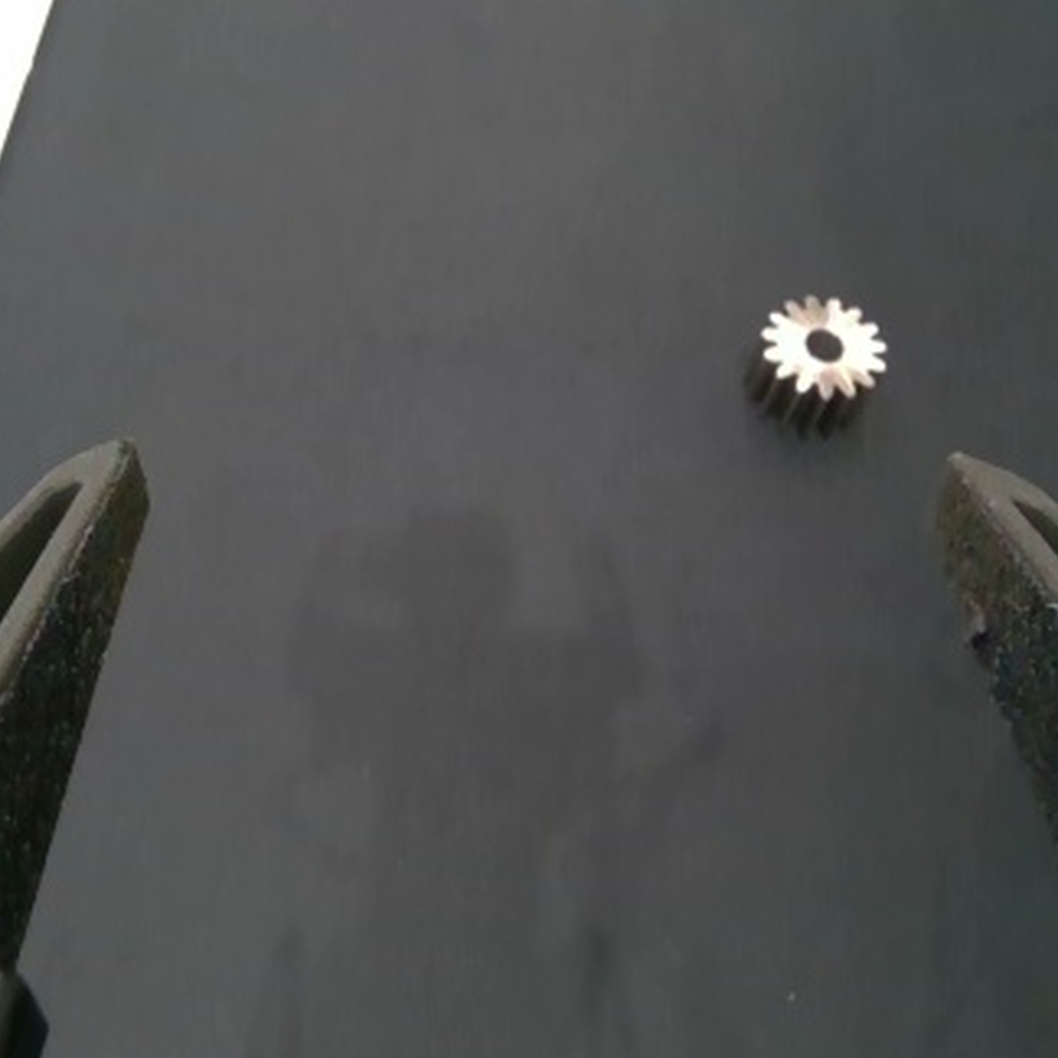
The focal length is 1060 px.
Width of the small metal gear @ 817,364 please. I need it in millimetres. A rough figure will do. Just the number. 44
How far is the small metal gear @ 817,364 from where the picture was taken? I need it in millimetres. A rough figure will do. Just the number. 423
